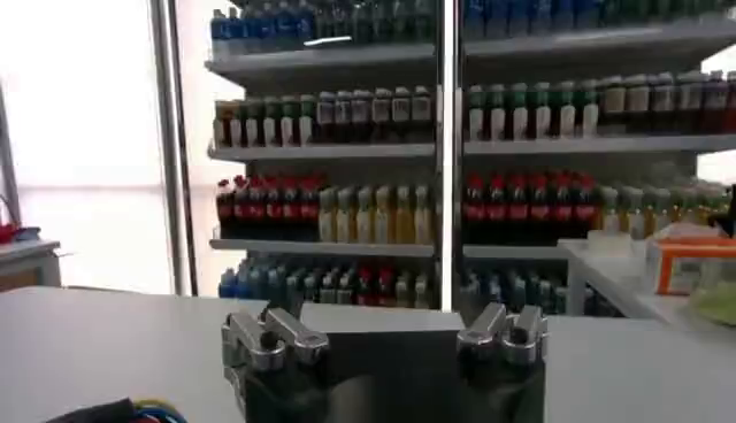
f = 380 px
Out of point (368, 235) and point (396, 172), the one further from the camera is point (396, 172).
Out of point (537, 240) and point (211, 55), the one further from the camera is point (211, 55).
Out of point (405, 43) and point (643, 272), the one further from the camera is point (405, 43).
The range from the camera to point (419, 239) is 5 feet.
